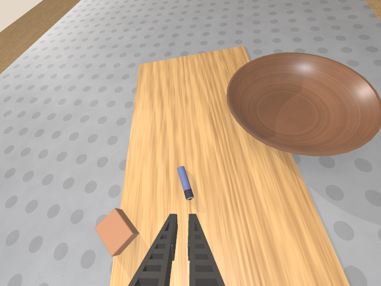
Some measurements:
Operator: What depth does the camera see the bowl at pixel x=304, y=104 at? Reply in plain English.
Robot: The camera is separated from the bowl at pixel x=304, y=104 by 0.243 m.
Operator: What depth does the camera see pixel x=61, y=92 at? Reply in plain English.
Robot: The camera is separated from pixel x=61, y=92 by 0.352 m.
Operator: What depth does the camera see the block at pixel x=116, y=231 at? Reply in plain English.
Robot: The camera is separated from the block at pixel x=116, y=231 by 0.177 m.
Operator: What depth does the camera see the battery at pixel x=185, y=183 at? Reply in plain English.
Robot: The camera is separated from the battery at pixel x=185, y=183 by 0.201 m.
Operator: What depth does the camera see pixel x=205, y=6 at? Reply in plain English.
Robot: The camera is separated from pixel x=205, y=6 by 0.459 m.
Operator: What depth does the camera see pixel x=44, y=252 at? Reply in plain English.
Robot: The camera is separated from pixel x=44, y=252 by 0.196 m.
